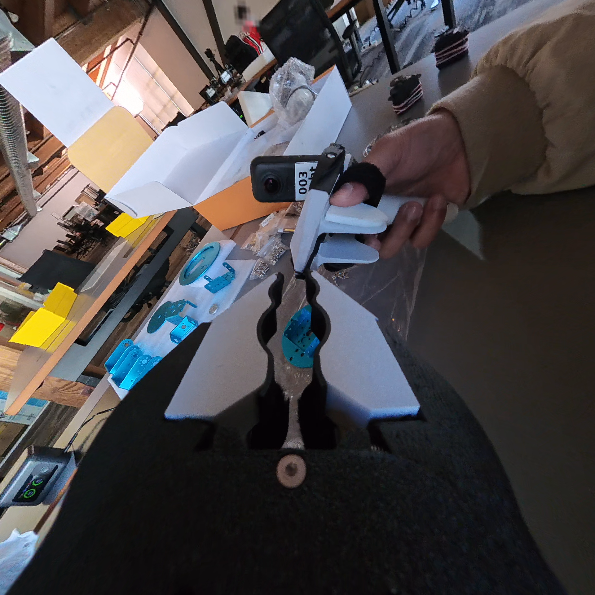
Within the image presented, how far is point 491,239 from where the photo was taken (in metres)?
0.225

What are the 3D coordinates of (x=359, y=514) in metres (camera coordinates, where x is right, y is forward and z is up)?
(0.011, 0.044, -0.038)

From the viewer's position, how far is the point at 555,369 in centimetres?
15.7

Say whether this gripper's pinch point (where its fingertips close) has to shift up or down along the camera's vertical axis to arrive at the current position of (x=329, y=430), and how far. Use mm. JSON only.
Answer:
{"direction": "down", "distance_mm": 128}

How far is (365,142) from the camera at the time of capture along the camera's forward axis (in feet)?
1.492

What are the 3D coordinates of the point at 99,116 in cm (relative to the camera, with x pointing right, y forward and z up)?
(-80.0, 100.8, 73.1)

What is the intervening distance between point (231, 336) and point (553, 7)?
322mm

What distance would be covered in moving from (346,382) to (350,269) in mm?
245

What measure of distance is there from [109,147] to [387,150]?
4.308 feet

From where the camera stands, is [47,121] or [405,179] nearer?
[405,179]

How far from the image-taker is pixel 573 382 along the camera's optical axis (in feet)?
0.490

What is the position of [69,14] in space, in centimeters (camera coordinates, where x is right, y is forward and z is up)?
(-441.9, 484.0, 548.3)

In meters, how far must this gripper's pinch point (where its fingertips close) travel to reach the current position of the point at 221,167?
0.619

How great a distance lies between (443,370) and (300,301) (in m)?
0.180

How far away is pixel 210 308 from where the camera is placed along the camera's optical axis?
434 mm

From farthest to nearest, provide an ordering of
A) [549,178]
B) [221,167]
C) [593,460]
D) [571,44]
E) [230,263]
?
[221,167] > [230,263] > [549,178] > [571,44] > [593,460]

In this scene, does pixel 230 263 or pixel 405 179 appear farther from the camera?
pixel 230 263

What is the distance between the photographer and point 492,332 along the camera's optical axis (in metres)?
0.186

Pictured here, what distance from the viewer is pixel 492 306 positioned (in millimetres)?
196

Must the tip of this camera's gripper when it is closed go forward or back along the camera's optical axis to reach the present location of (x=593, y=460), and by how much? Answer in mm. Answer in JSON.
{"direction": "back", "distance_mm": 22}

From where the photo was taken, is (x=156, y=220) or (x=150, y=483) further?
(x=156, y=220)

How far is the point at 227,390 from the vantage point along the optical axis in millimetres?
70

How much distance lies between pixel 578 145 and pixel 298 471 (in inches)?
10.86

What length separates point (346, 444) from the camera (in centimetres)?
5.8

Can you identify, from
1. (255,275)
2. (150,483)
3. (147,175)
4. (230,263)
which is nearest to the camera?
(150,483)

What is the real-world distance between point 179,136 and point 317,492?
1.057 meters

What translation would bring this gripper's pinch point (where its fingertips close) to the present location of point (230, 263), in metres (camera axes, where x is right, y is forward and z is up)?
(-0.132, 0.341, 0.053)
